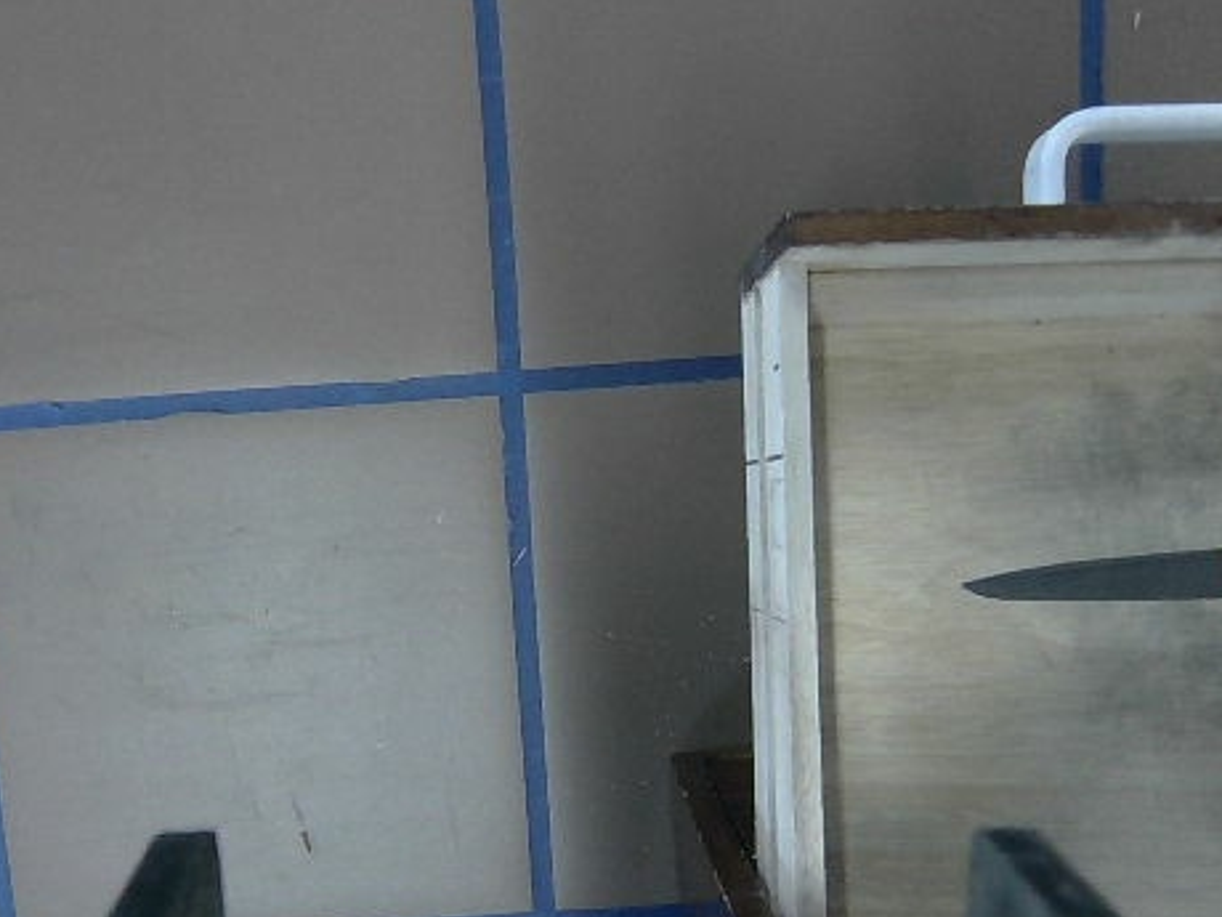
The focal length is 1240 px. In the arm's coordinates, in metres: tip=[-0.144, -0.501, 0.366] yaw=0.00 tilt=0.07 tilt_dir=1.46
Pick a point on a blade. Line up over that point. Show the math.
Blade: at (1202, 572)
Going straight down, the gripper lands at: (545, 518)
Gap right in the image ≈ 0.196 m
Gap up in the image ≈ -0.004 m
Image right, in the arm's axes = (cos(yaw), sin(yaw)) = (cos(0.00), sin(0.00)) = (1.000, 0.000)
Image up, in the arm's axes = (-sin(yaw), cos(yaw)) = (0.000, 1.000)
Move = gap right × image right + gap up × image up = 0.196 × (1.000, 0.000) + (-0.004) × (0.000, 1.000) = (0.196, -0.004) m
New position = tip + move = (-0.144, -0.501) + (0.196, -0.004) = (0.052, -0.505) m
Distance to move = √(0.196² + (-0.004)²) = 0.196 m
Lined up to begin with (within 0.02 m)? 0.196 ≥ 0.02, so no
